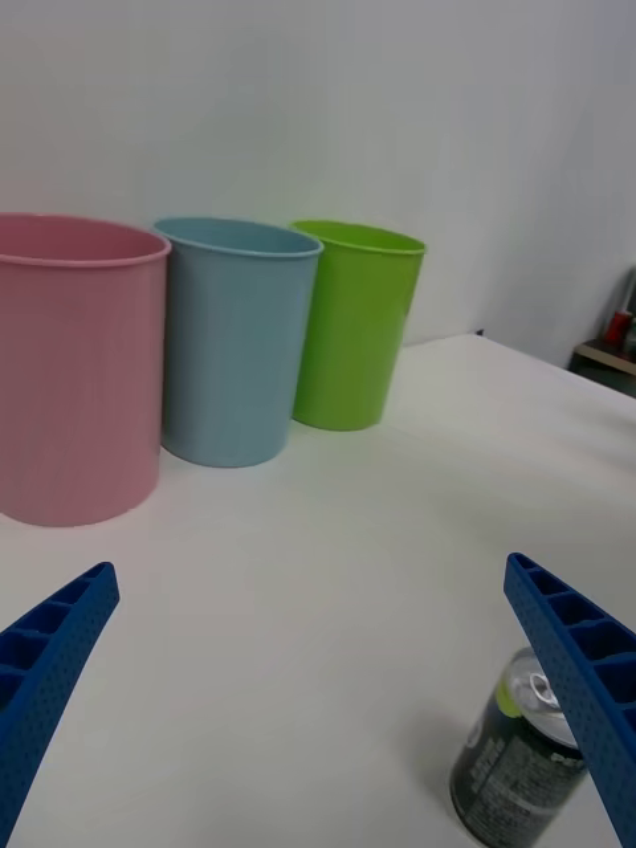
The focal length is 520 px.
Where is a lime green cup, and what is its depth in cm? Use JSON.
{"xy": [351, 319], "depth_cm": 57.6}
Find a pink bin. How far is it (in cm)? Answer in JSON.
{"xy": [72, 366], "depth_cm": 37.0}
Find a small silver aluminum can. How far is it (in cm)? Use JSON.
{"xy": [514, 761], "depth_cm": 24.4}
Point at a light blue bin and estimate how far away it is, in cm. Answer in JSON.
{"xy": [239, 337], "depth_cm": 47.4}
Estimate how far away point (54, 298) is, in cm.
34.0
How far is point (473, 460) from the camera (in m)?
0.640
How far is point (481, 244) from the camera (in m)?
0.967
